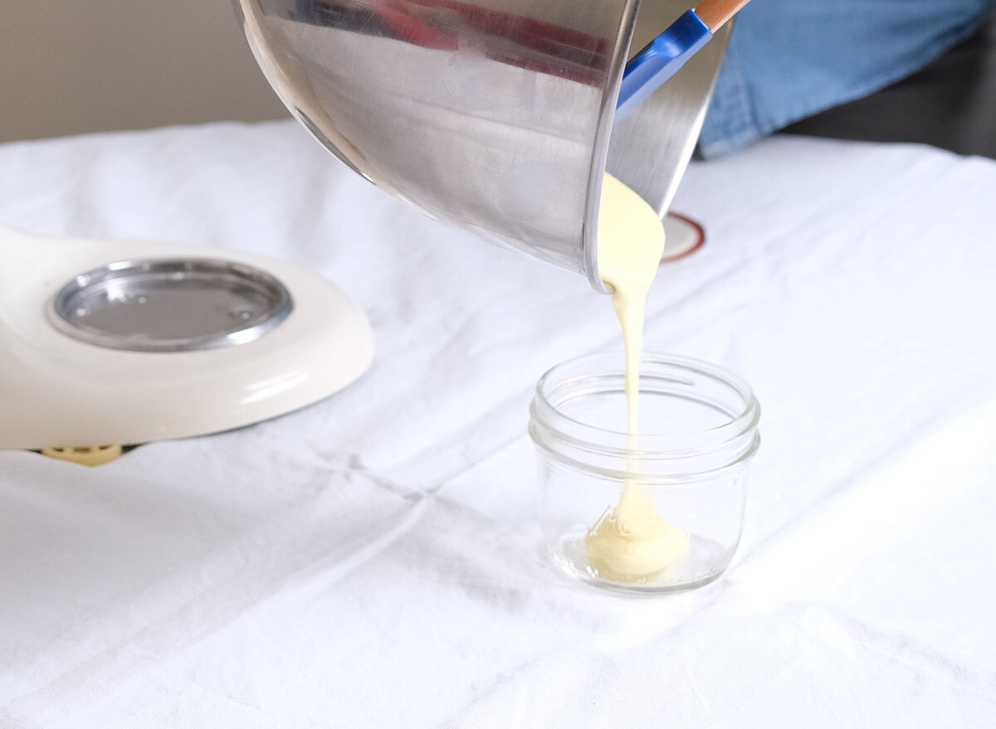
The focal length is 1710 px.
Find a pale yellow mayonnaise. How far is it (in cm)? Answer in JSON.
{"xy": [629, 285], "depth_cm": 64.6}
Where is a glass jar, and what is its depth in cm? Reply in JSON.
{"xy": [642, 474], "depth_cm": 65.3}
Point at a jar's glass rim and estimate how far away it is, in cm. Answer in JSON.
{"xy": [644, 439], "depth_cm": 64.4}
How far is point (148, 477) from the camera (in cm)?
72.5
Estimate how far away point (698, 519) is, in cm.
67.5
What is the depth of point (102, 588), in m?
0.644
